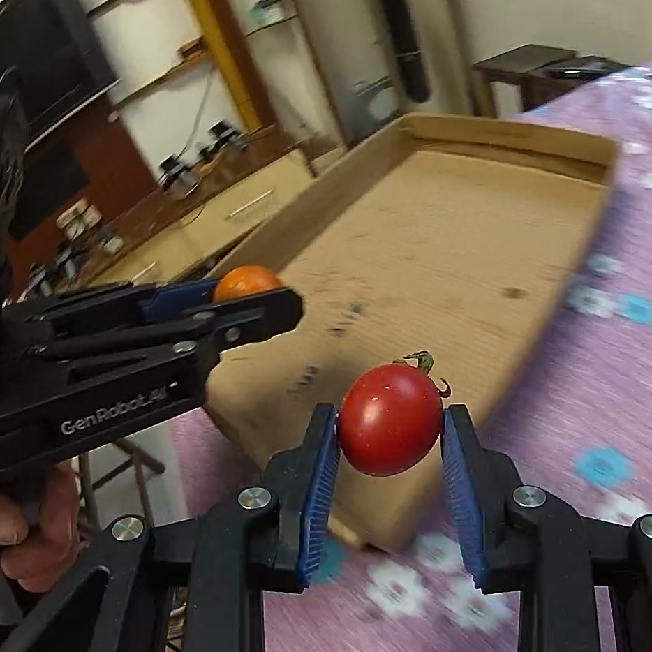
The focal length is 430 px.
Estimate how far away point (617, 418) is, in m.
0.186
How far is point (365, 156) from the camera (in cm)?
35.7
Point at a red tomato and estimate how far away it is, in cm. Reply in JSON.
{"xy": [389, 418], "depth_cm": 11.1}
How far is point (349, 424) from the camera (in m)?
0.114
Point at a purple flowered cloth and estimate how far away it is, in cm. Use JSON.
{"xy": [641, 403], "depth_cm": 18.7}
